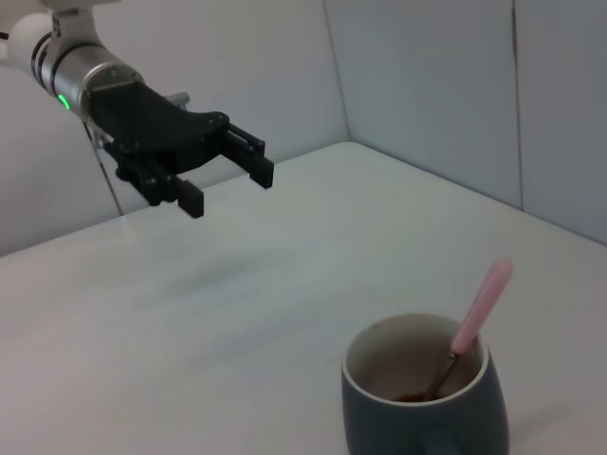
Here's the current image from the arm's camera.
Depth to the spot at pixel (12, 168), please. No need to be exact.
78 cm.

Depth to the spot at pixel (395, 335), please. No need to be exact.
35 cm.

Depth to the spot at pixel (477, 57), please. No need to be exact.
59 cm.

